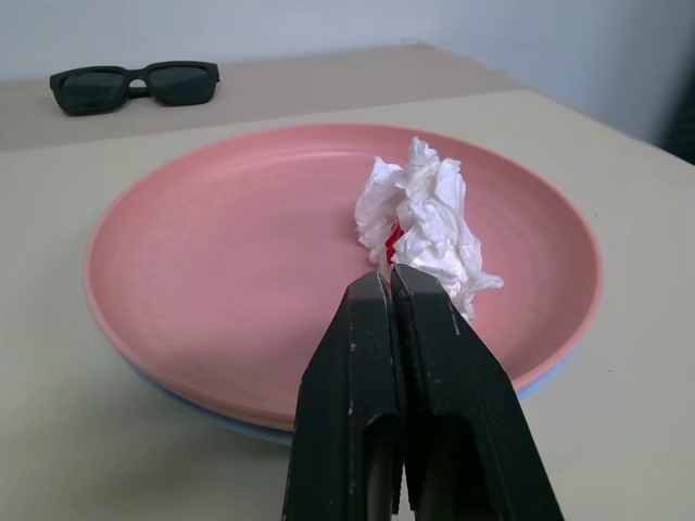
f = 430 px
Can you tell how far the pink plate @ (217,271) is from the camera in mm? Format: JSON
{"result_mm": 188}
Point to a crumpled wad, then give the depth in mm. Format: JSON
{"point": [427, 224], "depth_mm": 151}
